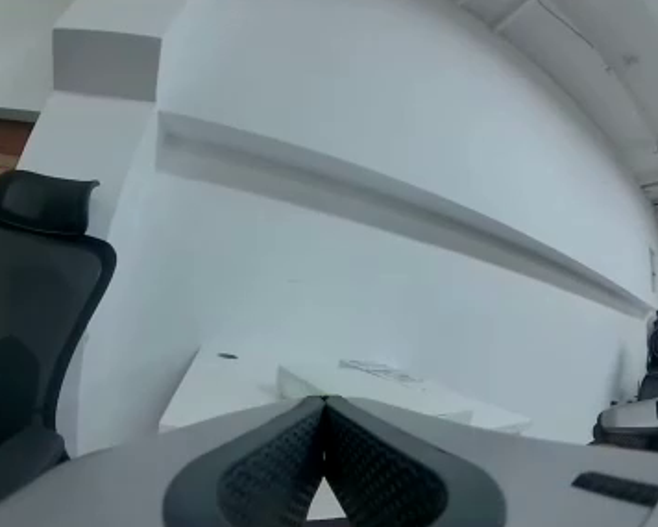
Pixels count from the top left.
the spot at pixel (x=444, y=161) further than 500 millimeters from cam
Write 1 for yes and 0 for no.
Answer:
1
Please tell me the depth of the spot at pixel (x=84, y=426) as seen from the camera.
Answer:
Somewhere near 595 millimeters.
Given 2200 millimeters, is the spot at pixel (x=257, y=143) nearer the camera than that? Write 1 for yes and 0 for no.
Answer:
1
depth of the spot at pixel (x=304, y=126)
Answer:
The spot at pixel (x=304, y=126) sits about 923 millimeters away.
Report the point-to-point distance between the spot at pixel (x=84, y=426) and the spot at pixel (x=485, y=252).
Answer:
Roughly 1804 millimeters.
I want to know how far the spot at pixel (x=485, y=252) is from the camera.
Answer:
I'd say 1362 millimeters.
